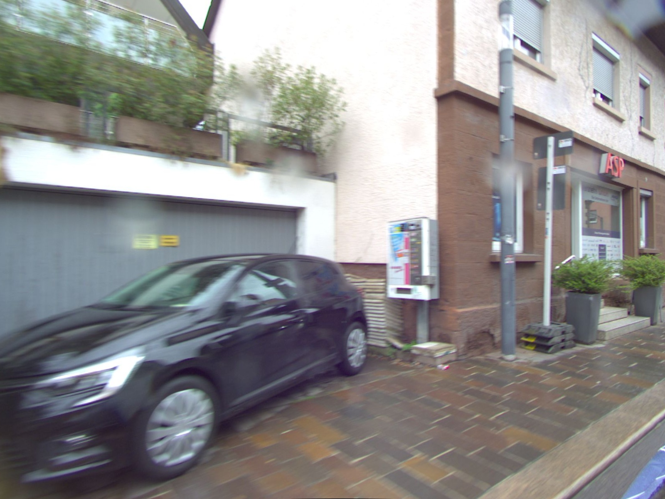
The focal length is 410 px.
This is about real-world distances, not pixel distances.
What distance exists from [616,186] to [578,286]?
469cm

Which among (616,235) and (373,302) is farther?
(616,235)

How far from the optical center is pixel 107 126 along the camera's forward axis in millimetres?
5762

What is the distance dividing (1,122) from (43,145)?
424 millimetres

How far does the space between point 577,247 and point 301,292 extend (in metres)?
5.95

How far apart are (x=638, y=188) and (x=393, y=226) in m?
7.75

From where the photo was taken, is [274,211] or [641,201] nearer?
[274,211]

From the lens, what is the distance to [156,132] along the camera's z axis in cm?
575

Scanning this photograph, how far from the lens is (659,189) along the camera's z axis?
10.5 meters

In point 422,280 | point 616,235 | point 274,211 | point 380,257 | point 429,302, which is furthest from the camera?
point 616,235

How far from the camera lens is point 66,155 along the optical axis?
4.99m

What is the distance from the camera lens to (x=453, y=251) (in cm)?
546

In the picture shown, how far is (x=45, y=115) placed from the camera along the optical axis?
4987mm

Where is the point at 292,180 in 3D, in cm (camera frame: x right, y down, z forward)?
(-66, -112, 692)

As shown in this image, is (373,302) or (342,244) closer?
(373,302)

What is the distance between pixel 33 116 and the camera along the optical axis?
193 inches

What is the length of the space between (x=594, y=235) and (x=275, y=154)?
6.85 m

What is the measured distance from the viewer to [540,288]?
6.67 meters

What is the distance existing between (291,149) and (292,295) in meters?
3.62

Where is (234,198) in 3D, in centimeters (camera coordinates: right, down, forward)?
(-148, -75, 629)

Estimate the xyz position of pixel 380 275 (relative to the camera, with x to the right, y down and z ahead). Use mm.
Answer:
(773, 407, 6591)

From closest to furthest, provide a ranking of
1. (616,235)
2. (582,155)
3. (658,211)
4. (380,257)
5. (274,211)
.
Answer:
(380,257), (274,211), (582,155), (616,235), (658,211)

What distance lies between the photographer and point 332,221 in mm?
7413
